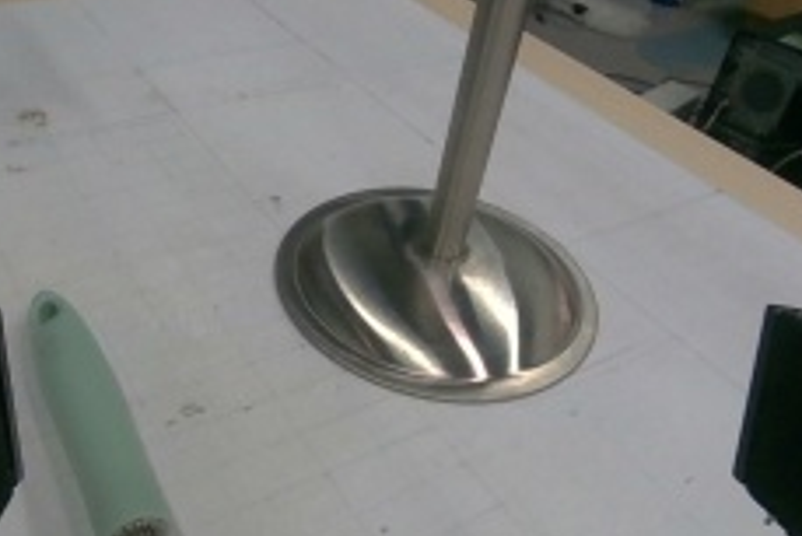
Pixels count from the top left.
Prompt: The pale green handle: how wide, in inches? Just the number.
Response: 0.8

